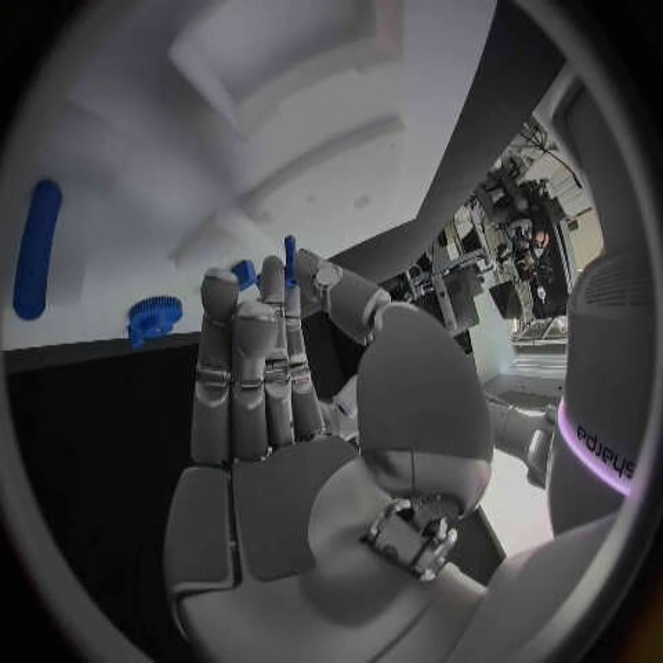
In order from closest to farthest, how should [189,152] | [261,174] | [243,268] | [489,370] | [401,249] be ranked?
[189,152] < [261,174] < [243,268] < [401,249] < [489,370]

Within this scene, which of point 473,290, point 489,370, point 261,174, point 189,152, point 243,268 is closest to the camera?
point 189,152

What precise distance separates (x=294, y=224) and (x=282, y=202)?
0.106 feet

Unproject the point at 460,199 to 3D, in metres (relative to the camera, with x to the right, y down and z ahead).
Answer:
(0.205, -0.161, 0.215)

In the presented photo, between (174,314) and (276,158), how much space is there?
16.7 centimetres

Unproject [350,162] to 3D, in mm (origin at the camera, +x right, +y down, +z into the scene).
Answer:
(16, -90, 105)

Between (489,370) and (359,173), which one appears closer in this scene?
(359,173)

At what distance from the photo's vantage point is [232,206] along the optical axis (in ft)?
0.339

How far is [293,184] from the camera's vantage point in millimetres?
108

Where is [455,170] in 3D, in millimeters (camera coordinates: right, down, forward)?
(142, -142, 148)

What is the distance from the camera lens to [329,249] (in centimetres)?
23.8

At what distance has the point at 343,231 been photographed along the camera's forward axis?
20.3 centimetres

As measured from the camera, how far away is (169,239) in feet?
0.312

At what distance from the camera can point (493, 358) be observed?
2600 millimetres

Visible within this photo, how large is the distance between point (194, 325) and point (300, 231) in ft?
0.745

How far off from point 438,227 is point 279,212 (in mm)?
327

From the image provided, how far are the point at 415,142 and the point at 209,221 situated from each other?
0.155 m

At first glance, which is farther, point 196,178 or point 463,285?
point 463,285

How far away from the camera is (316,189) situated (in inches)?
4.74

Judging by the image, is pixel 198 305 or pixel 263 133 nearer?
pixel 263 133

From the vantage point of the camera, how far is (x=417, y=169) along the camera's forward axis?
0.133m

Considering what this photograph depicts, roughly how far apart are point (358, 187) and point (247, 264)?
0.110m

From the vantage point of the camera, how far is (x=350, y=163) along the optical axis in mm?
106
